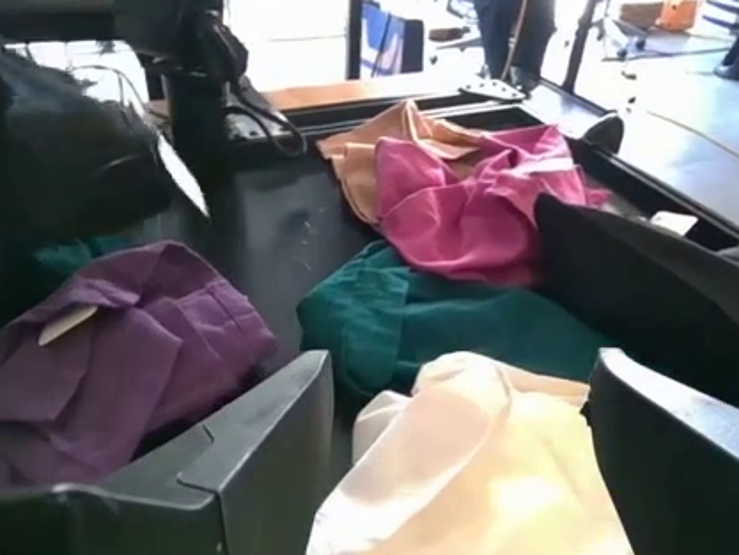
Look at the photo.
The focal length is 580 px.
Estimate the real-world distance between point 645,185 and point 472,392. Use inches. Digits only.
Answer: 15.2
What's the range from the camera to point 155,429 (inches)? Digits only.
Answer: 11.6
From where this photo was taken, how far away is point 645,185 (inches)? Digits only.
Answer: 21.1
Point 419,332 or point 700,148: which one is nearer the camera?
Answer: point 419,332
Could you estimate how far point 465,25 is from the camera (inches)? Digits only.
Answer: 138.4
what is distance between point 433,422 and point 465,25
Use inches. Digits only.
Answer: 145.5
Distance of point 472,392 from the lens (inches)? Digits only.
Answer: 9.9
Tell me how far into the scene point 433,422 sits, measured from the camera. Use inches. Digits only.
Answer: 9.8
